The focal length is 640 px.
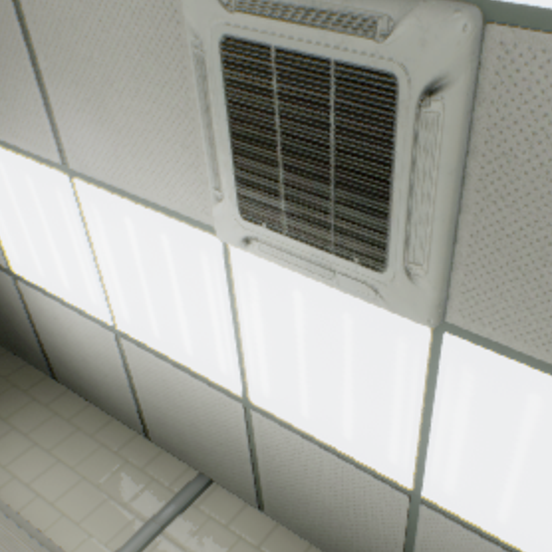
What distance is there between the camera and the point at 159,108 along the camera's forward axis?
2553 millimetres

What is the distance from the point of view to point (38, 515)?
157 inches

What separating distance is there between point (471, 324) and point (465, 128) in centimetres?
66

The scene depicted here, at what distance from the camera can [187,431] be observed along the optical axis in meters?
3.90

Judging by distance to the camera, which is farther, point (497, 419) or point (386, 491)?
point (386, 491)

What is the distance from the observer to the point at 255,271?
105 inches

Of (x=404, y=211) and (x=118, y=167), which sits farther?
(x=118, y=167)

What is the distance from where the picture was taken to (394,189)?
6.25 feet

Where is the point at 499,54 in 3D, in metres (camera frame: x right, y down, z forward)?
(0.56, -0.55, 1.58)

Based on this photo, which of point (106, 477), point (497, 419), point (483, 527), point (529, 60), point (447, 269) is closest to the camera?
point (529, 60)

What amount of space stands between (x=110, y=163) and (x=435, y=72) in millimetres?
1739

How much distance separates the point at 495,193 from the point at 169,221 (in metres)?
1.56

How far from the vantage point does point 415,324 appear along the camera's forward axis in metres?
2.21

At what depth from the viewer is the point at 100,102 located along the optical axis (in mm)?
2786

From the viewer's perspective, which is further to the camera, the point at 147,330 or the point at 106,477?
the point at 106,477

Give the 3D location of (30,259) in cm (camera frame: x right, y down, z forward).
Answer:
(-145, -8, 406)

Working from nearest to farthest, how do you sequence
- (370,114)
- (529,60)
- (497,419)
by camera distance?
(529,60)
(370,114)
(497,419)

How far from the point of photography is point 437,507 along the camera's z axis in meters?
2.67

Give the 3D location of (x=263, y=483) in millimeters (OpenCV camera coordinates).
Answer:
(-62, 1208, 3611)

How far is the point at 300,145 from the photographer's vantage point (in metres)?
2.07

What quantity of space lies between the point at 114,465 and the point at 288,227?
267 cm

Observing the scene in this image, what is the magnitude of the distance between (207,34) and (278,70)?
288 millimetres

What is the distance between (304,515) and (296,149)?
7.35 ft
